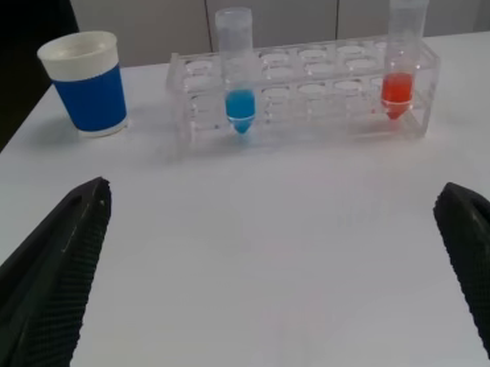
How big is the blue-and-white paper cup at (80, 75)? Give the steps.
Physical size: about 10.7 cm
Opposite edges: (74, 33), (89, 135)
Size in the image = sqrt((89 - 74)^2 + (135 - 33)^2) = 103 px
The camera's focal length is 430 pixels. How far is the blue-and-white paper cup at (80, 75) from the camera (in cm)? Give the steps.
Distance = focal length * physical size / size in the image = 430 * 10.7 / 103 = 44.7 cm
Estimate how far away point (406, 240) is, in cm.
30.5
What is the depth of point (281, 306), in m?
0.27
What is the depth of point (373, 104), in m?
0.40
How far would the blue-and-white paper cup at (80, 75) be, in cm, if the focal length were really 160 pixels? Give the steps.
Distance = focal length * physical size / size in the image = 160 * 10.7 / 103 = 16.6 cm
